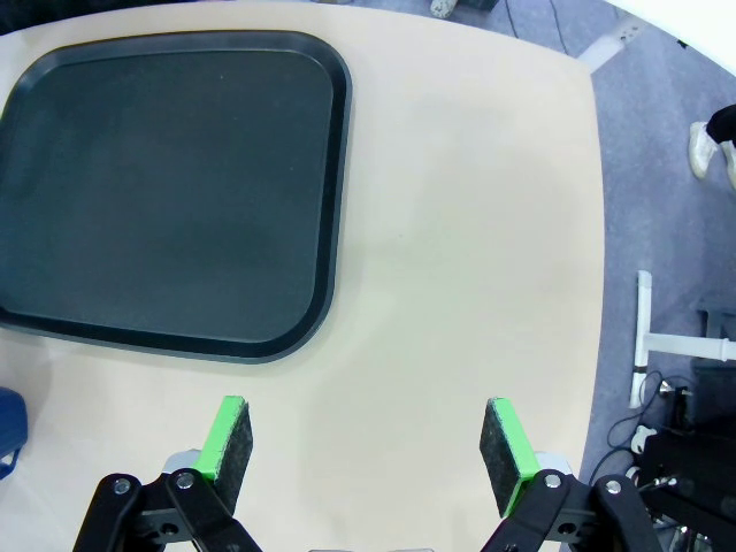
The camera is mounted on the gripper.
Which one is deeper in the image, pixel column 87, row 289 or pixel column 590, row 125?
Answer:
Pixel column 590, row 125, it's more distant.
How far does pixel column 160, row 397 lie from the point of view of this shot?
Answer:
Looks like 289 millimetres.
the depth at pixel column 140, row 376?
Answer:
288 millimetres.
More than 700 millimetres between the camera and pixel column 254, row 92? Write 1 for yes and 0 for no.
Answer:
0
